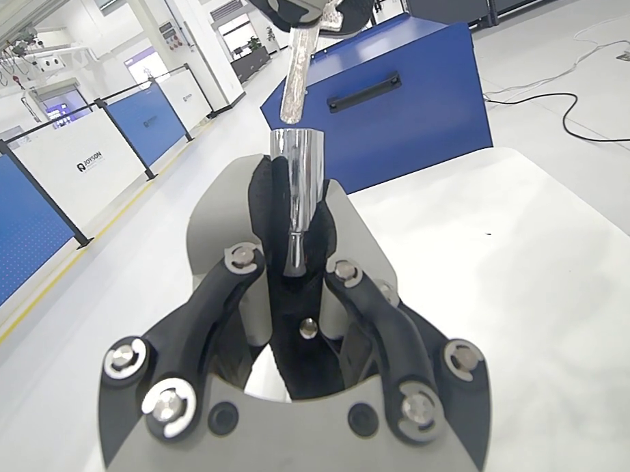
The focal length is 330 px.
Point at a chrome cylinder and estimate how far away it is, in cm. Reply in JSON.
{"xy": [303, 146], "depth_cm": 11.3}
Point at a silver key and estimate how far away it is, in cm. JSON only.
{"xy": [305, 39], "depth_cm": 11.8}
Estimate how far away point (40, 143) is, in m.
3.112
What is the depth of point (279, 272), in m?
0.104
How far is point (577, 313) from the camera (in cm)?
28.5
